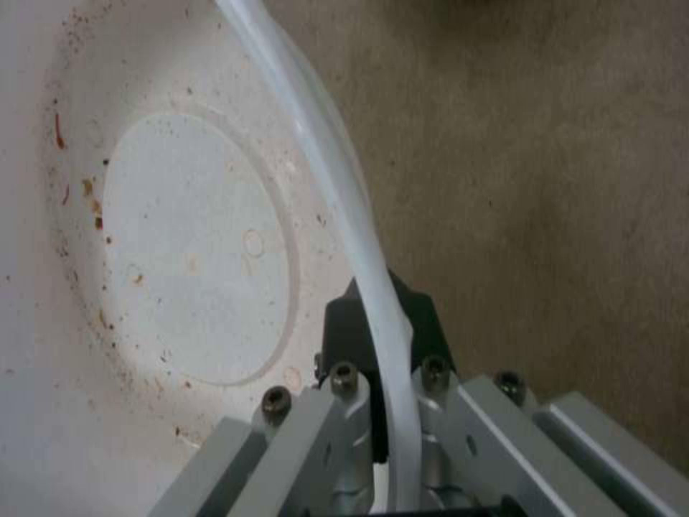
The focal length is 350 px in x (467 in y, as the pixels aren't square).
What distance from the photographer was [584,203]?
0.62m

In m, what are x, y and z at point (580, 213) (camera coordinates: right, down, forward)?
(0.430, -0.063, 0.629)

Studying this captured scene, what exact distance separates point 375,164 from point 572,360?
48.4cm

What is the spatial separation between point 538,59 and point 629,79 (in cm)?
14.4

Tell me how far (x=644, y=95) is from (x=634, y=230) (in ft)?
0.56

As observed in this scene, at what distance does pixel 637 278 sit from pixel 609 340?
0.10m

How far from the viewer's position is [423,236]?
0.74 metres

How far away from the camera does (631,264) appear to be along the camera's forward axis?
0.61 m

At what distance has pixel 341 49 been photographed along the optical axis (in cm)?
77.3

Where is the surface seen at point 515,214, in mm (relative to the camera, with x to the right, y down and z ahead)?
(331, -65, 669)

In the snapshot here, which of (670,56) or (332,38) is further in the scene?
(332,38)

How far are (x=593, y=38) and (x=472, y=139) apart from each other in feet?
0.75

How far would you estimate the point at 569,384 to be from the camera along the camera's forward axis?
0.66m

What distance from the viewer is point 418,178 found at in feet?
2.41

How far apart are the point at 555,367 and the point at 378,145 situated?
48.5 centimetres

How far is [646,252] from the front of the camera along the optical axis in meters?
0.60

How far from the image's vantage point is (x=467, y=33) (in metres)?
0.67

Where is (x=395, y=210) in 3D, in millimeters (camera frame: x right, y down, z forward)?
(113, -79, 759)

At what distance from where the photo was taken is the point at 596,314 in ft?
2.08
